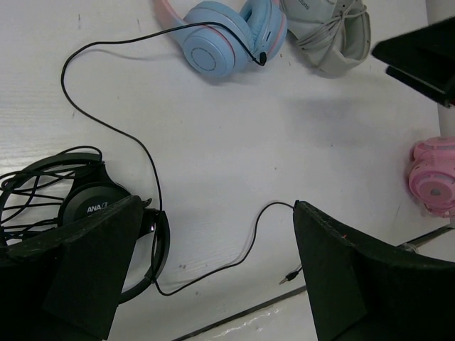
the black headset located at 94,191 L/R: Left
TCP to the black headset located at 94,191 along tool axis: 0.058 m
